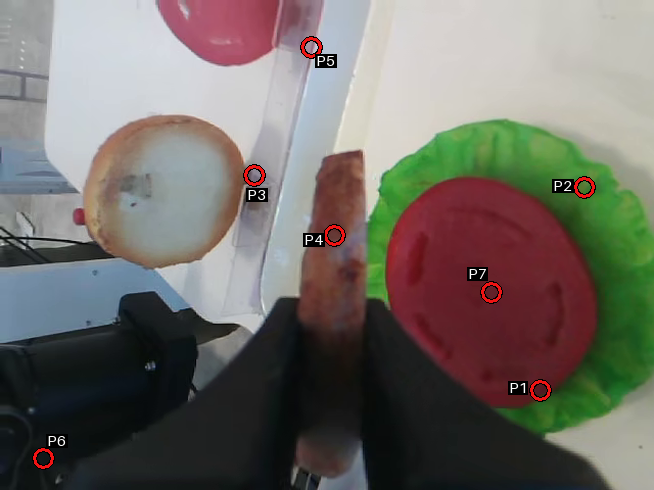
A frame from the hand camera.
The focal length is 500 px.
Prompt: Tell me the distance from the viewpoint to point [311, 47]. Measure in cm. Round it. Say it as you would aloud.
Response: twenty-five centimetres

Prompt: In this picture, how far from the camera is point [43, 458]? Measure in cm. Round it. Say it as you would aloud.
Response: thirty-eight centimetres

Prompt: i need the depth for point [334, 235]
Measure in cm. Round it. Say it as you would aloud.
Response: eleven centimetres

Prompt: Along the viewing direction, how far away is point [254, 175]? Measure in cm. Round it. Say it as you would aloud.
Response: thirty-two centimetres

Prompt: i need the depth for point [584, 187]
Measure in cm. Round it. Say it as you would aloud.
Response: seventeen centimetres

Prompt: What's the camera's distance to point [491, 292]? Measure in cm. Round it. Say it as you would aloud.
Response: eighteen centimetres

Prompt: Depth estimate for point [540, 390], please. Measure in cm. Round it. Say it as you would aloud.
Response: seventeen centimetres

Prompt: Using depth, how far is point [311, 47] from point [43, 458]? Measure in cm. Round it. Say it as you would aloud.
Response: thirty-six centimetres

